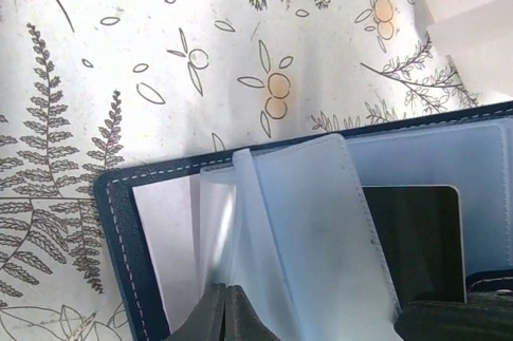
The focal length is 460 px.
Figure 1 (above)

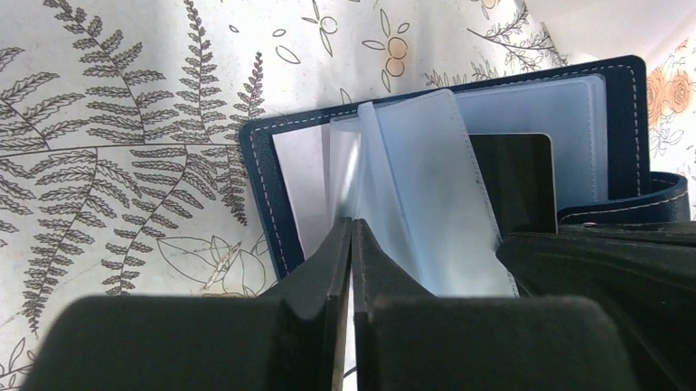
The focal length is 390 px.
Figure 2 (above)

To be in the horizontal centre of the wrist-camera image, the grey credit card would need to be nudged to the left.
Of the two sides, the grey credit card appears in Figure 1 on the right.
